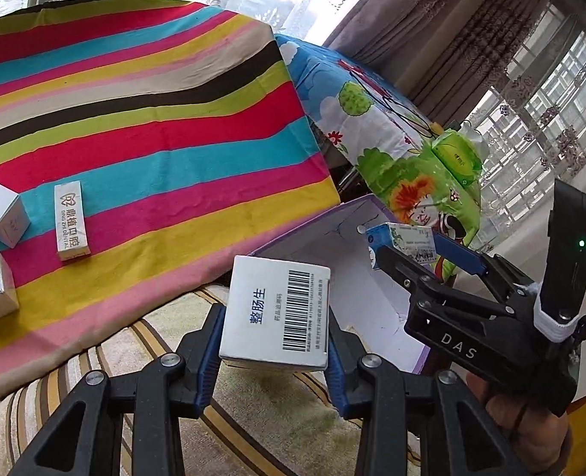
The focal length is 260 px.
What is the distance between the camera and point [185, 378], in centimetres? about 6.8 cm
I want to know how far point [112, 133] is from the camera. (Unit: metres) about 0.262 m
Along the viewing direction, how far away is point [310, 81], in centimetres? about 54.9 cm
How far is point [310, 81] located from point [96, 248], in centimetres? about 56.8 cm
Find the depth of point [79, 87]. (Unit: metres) about 0.271 m
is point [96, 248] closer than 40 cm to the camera yep
